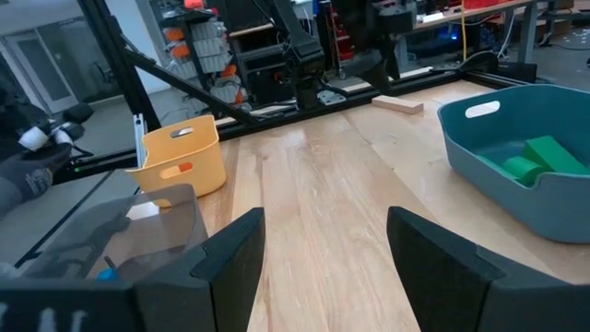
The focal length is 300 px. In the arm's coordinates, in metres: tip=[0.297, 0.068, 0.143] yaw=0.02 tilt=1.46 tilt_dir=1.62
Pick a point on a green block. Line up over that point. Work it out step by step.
Green block: at (546, 152)
Going straight down, the gripper lands: below the picture
Error right in the picture ≈ 0.246 m
Error up in the picture ≈ 0.217 m
Picture right, in the arm's axes = (cos(yaw), sin(yaw)) = (cos(0.02), sin(0.02)) = (1.000, 0.020)
Picture up, in the arm's axes = (-sin(yaw), cos(yaw)) = (-0.020, 1.000)
Move = error right * picture right + error up * picture up = 0.246 * (1.000, 0.020) + 0.217 * (-0.020, 1.000) = (0.242, 0.222) m
Goal = tip + move = (0.297, 0.068) + (0.242, 0.222) = (0.539, 0.290) m
Length of the move = sqrt(0.242^2 + 0.222^2) = 0.328 m
Lined up to begin with (within 0.02 m)? 0.328 >= 0.02, so no
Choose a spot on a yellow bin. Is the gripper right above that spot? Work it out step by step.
Yellow bin: at (182, 160)
Going straight down, the gripper lands: below the picture
Error right in the picture ≈ -0.199 m
Error up in the picture ≈ 0.297 m
Picture right, in the arm's axes = (cos(yaw), sin(yaw)) = (cos(0.02), sin(0.02)) = (1.000, 0.020)
Picture up, in the arm's axes = (-sin(yaw), cos(yaw)) = (-0.020, 1.000)
Move = error right * picture right + error up * picture up = -0.199 * (1.000, 0.020) + 0.297 * (-0.020, 1.000) = (-0.205, 0.293) m
Goal = tip + move = (0.297, 0.068) + (-0.205, 0.293) = (0.092, 0.361) m
Length of the move = sqrt((-0.205)^2 + 0.293^2) = 0.358 m
Lined up (within 0.02 m)? 0.358 >= 0.02, so no
